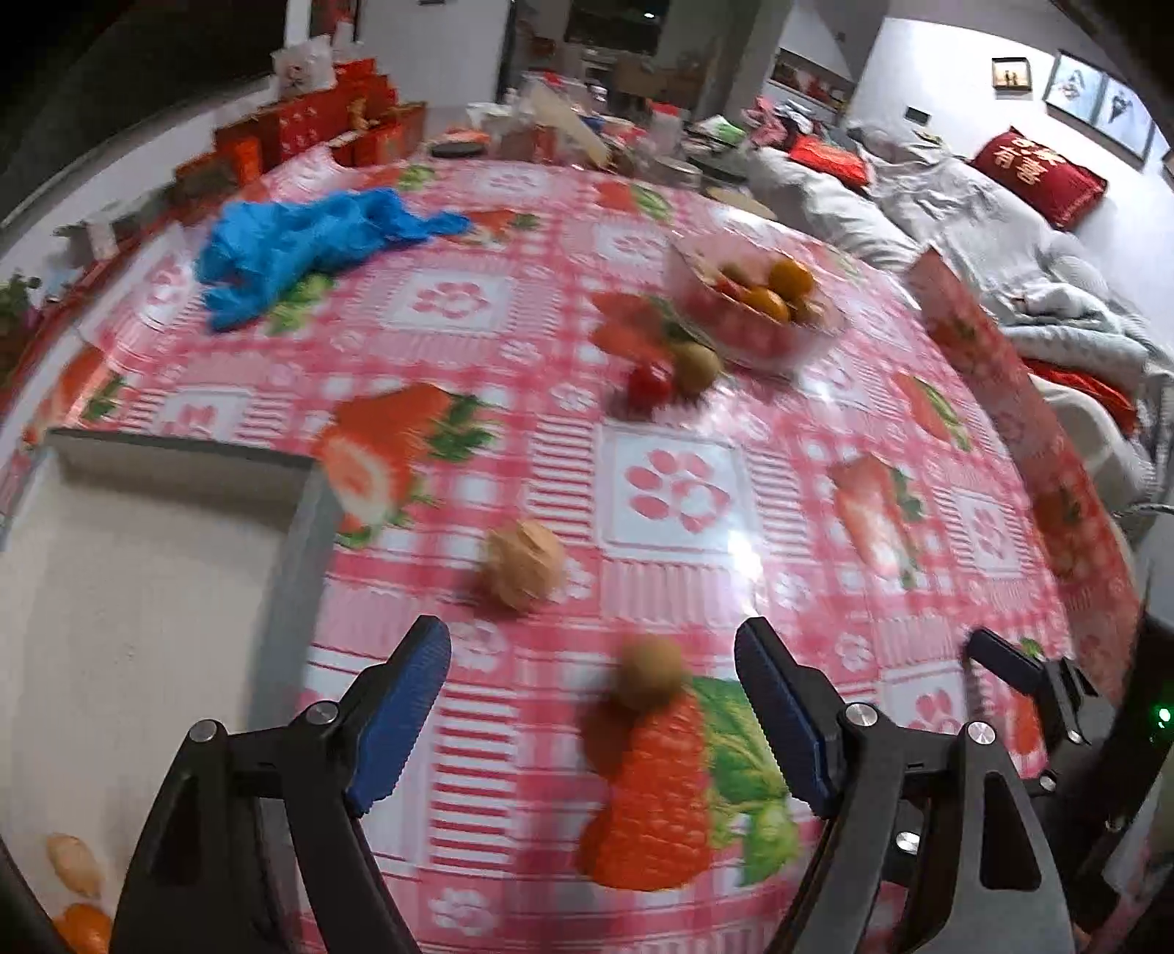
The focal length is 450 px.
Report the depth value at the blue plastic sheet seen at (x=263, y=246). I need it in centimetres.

Roughly 22.5 cm

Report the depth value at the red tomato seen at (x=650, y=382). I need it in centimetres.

Roughly 20.8 cm

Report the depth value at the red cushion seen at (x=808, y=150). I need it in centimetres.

Roughly 151.9 cm

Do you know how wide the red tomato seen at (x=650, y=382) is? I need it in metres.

Roughly 0.022 m

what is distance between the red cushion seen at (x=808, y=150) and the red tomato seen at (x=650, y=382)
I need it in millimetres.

Roughly 2351 mm

